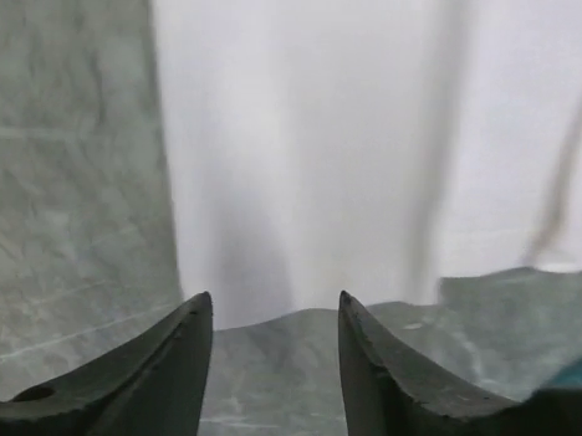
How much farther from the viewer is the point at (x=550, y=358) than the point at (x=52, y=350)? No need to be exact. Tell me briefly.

Something like 83 mm.

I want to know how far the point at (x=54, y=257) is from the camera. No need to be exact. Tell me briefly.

Estimated at 199 mm.

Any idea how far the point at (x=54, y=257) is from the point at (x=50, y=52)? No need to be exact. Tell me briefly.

About 81 mm apart.

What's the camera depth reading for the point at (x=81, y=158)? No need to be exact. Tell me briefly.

Approximately 183 mm.

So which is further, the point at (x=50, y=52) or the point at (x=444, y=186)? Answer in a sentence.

I'd go with the point at (x=444, y=186).

